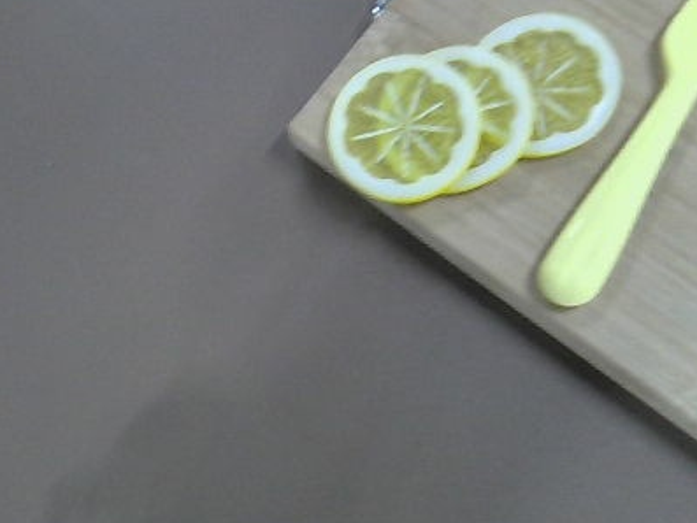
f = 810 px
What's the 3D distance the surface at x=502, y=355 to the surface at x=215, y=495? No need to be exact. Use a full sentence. Measured in 3D, the distance from the surface at x=502, y=355 to the surface at x=215, y=495 is 126 millimeters.
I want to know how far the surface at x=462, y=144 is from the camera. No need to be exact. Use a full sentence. The camera sees the surface at x=462, y=144 at a depth of 313 millimeters.
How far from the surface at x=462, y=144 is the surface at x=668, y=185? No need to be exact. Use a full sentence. Measured in 3D, the distance from the surface at x=668, y=185 to the surface at x=462, y=144 is 77 millimeters.
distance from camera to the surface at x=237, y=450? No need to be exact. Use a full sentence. The image puts the surface at x=237, y=450 at a depth of 317 millimeters.
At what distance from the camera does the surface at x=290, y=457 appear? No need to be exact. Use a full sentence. From where the picture was taken, the surface at x=290, y=457 is about 315 millimeters away.
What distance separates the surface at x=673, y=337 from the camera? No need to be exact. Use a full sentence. The range from the camera to the surface at x=673, y=337 is 299 millimeters.
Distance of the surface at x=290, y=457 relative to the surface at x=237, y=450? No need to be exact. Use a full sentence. The distance of the surface at x=237, y=450 from the surface at x=290, y=457 is about 21 millimeters.
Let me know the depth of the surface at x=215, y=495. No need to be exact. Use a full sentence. From the viewpoint of this photo, the surface at x=215, y=495 is 314 millimeters away.
